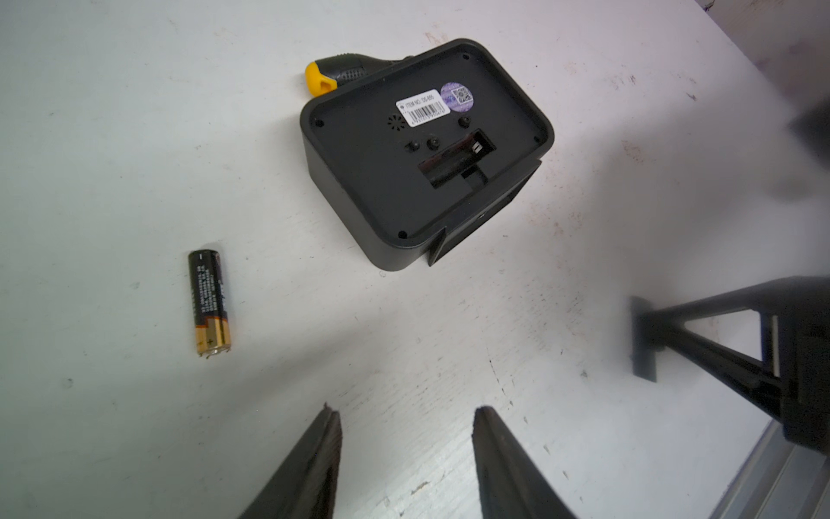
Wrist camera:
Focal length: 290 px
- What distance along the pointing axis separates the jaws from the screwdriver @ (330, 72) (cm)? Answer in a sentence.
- For the fingertips to be even with the screwdriver @ (330, 72), the arm must advance 16.0 centimeters.
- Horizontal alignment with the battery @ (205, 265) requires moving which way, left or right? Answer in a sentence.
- Measured against the claw, the battery @ (205, 265) lies left.
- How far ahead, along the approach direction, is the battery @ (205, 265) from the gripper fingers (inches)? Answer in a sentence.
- Moving straight along its axis, the tool tip reaches the level of the battery @ (205, 265) after 2.7 inches.
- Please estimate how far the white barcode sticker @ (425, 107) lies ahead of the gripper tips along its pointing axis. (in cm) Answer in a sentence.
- Along the gripper's pointing direction, the white barcode sticker @ (425, 107) lies ahead of the fingertips by 14.1 centimeters.
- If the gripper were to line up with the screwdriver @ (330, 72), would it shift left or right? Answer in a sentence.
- To line up with the screwdriver @ (330, 72), the gripper must shift left.
